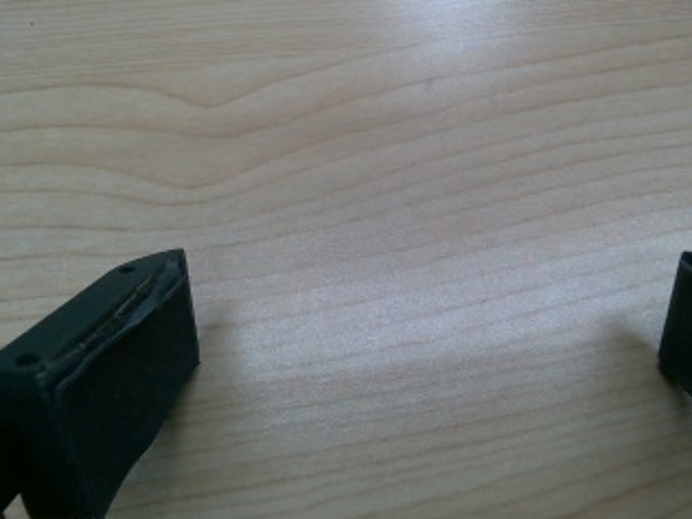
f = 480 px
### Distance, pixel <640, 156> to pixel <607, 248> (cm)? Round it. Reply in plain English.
4 cm

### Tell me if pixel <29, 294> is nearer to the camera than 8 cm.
no

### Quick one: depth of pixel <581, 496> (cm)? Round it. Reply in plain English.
The camera is 11 cm from pixel <581, 496>.

